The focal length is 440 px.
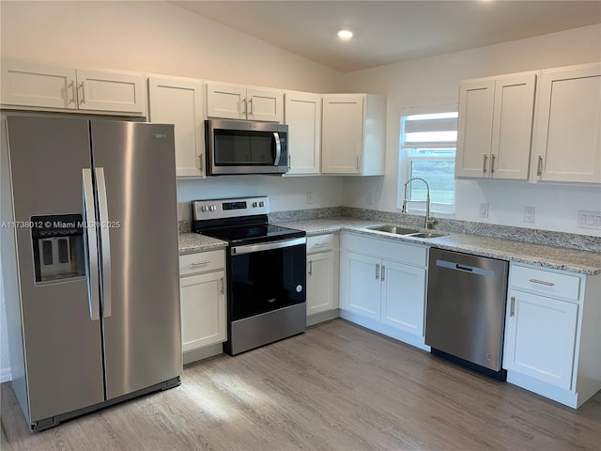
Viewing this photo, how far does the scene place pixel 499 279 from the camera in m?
2.90

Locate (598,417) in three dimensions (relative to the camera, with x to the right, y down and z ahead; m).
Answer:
(1.77, 1.14, 2.61)

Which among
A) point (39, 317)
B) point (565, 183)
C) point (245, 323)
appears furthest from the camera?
point (245, 323)

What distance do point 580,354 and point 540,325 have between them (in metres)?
0.26

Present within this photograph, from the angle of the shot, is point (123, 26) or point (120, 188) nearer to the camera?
point (120, 188)

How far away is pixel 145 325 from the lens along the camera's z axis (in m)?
2.73

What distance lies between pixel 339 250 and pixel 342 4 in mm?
2037

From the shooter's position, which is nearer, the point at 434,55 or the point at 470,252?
the point at 470,252

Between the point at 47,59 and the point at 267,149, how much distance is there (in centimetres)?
164

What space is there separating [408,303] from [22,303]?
8.64ft

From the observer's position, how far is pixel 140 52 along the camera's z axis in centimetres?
328

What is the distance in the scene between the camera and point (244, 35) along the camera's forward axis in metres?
3.82

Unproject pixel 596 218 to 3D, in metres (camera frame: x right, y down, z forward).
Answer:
(2.01, -0.05, 2.97)

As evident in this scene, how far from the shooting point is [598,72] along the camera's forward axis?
262cm

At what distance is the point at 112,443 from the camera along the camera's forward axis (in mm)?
2355

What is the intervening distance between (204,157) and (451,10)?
6.54ft

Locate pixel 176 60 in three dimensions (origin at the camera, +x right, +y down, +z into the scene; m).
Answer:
(-0.98, -1.30, 3.46)

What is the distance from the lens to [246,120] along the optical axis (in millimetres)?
3537

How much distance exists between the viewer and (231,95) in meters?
3.45

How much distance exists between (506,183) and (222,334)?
2489 millimetres

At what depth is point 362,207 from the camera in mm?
4598

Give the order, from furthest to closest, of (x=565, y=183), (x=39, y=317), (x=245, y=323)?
(x=245, y=323) → (x=565, y=183) → (x=39, y=317)

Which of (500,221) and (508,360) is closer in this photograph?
(508,360)
